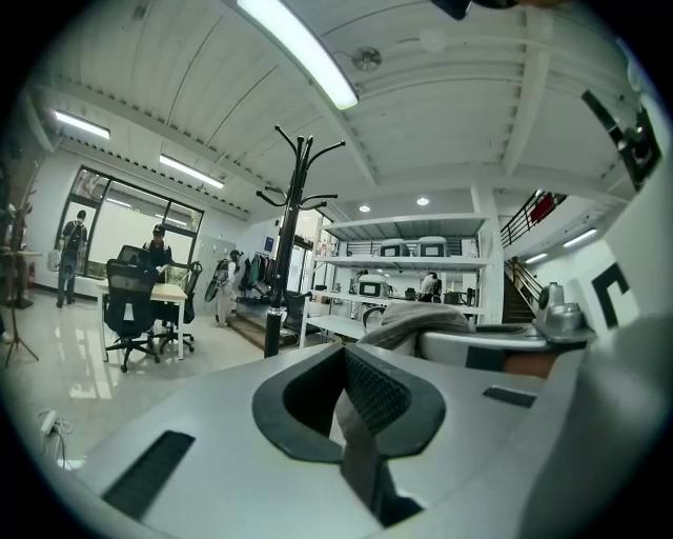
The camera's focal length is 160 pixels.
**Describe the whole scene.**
A large white room with a shiny floor and bright ceiling lights is seen through a fisheye lens. People stand on the left near big windows and a table with black office chairs, while a black coat stand and white shelves holding cases are near the middle. A staircase is on the right, and a grey and black gripper fills the foreground.

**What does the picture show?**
It shows a wide fisheye view of a bright workspace with people, shelves, a table and chairs, seen from behind a gripper.

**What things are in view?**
A black coat stand, white shelves with cases on them, office chairs, a table, hanging clothes, a staircase, ceiling lights, several people and part of a gripper.

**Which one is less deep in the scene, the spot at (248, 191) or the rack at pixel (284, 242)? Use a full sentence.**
The nearer to the camera, of the spot at (248, 191) and the rack at pixel (284, 242), is the rack at pixel (284, 242).

